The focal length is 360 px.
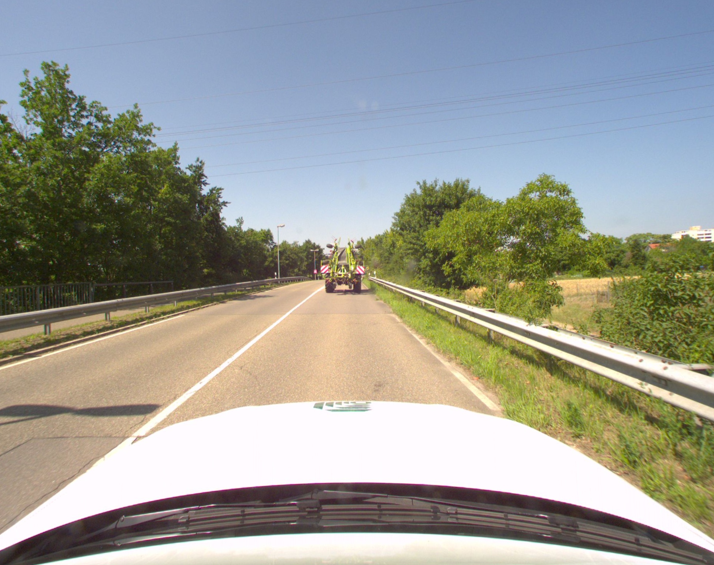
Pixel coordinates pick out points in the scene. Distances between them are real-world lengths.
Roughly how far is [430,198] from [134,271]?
56.3 feet

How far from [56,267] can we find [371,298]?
555 inches

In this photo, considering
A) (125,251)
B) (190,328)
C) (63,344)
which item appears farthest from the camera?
(125,251)

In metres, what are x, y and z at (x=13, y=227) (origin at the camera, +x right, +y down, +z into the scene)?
(-11.56, -1.82, 11.23)

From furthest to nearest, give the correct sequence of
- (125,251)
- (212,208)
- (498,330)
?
(212,208), (125,251), (498,330)

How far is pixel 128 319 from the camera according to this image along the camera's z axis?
33.1ft

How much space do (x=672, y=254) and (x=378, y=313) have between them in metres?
7.84

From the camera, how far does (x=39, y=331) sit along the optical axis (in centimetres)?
847

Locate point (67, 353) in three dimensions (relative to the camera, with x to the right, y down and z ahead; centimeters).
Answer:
(-554, 133, 653)

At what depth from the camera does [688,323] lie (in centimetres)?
603

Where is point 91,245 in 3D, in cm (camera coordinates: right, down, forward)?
(-1147, -158, 1462)

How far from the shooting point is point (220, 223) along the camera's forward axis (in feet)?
102

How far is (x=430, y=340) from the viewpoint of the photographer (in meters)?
7.16

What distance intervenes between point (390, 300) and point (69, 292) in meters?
14.7

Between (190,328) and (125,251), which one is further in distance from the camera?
(125,251)

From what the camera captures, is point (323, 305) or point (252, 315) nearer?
point (252, 315)

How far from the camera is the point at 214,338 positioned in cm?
787

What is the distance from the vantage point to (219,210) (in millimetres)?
30298

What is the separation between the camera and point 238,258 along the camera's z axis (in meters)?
38.4

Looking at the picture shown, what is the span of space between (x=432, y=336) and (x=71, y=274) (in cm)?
1772

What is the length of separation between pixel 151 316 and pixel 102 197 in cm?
884

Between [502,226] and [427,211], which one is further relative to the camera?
[427,211]

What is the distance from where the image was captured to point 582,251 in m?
13.7
